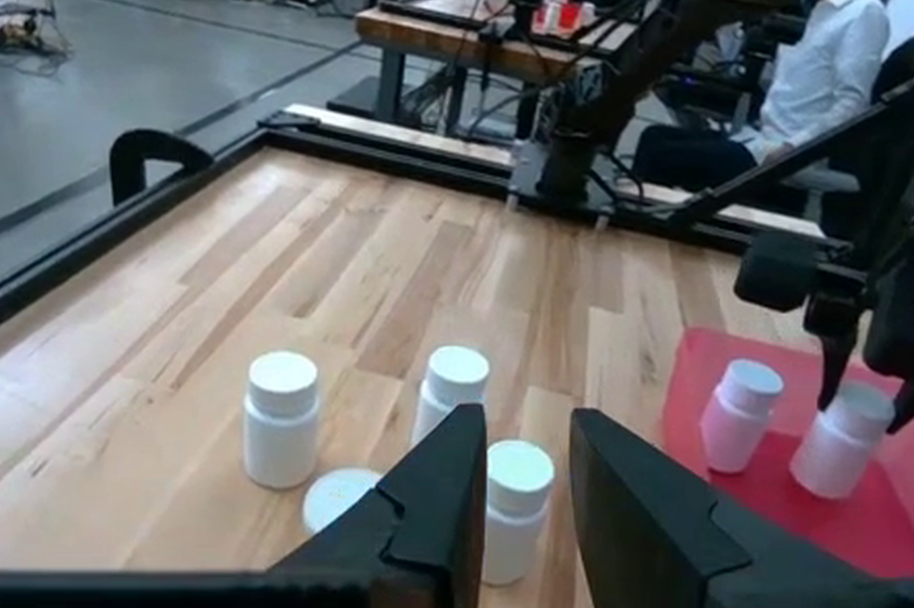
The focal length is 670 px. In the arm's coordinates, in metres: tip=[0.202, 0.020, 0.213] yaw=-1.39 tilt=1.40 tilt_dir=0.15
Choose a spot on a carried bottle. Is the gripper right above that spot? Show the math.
Carried bottle: at (454, 384)
Where the gripper would land: below the picture
Error right in the picture ≈ 0.002 m
Error up in the picture ≈ 0.225 m
Picture right, in the arm's axes = (cos(yaw), sin(yaw)) = (cos(-1.39), sin(-1.39)) = (0.180, -0.984)
Picture up, in the arm's axes = (-sin(yaw), cos(yaw)) = (0.984, 0.180)
Move = error right × picture right + error up × picture up = 0.002 × (0.180, -0.984) + 0.225 × (0.984, 0.180) = (0.222, 0.039) m
Target = tip + move = (0.202, 0.020) + (0.222, 0.039) = (0.424, 0.059) m
Distance to move = √(0.222² + 0.039²) = 0.225 m
Lined up (within 0.02 m)? 0.225 ≥ 0.02, so no
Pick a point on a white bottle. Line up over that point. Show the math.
White bottle: at (518, 487)
Where the gripper would land: below the picture
Error right in the picture ≈ 0.035 m
Error up in the picture ≈ 0.151 m
Picture right, in the arm's axes = (cos(yaw), sin(yaw)) = (cos(-1.39), sin(-1.39)) = (0.180, -0.984)
Picture up, in the arm's axes = (-sin(yaw), cos(yaw)) = (0.984, 0.180)
Move = error right × picture right + error up × picture up = 0.035 × (0.180, -0.984) + 0.151 × (0.984, 0.180) = (0.155, -0.007) m
Target = tip + move = (0.202, 0.020) + (0.155, -0.007) = (0.357, 0.013) m
Distance to move = √(0.155² + (-0.007)²) = 0.155 m
Lined up before the move (within 0.02 m)? 0.155 ≥ 0.02, so no
